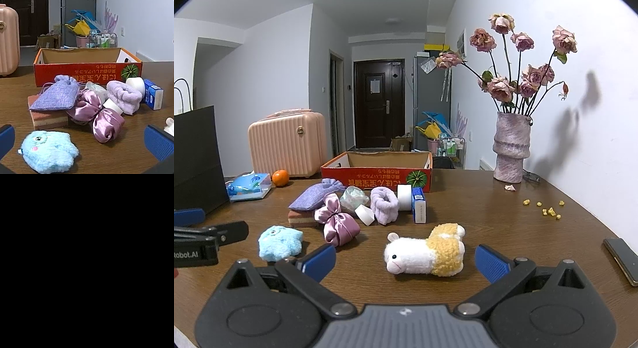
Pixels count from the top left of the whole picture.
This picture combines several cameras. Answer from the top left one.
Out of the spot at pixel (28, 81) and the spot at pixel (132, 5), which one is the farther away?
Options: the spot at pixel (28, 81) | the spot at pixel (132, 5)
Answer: the spot at pixel (132, 5)
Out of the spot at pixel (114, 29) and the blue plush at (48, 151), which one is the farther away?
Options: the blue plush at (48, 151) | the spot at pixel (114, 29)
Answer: the spot at pixel (114, 29)
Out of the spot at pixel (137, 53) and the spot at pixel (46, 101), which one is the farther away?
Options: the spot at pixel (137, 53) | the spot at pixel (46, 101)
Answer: the spot at pixel (137, 53)
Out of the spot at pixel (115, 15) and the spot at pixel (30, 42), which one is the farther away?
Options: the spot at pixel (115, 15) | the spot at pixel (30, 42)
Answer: the spot at pixel (30, 42)
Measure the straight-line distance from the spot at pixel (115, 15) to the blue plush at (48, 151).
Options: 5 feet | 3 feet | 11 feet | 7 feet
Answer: 7 feet
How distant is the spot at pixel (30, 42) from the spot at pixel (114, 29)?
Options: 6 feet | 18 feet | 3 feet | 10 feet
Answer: 10 feet
